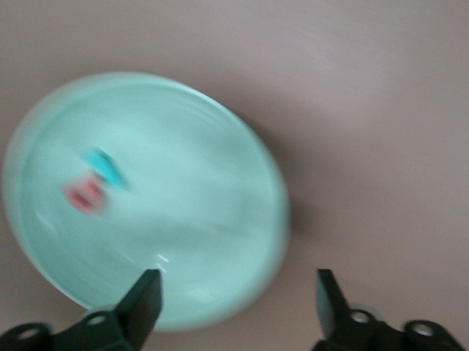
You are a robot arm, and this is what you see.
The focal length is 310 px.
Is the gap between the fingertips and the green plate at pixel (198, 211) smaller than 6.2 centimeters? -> no
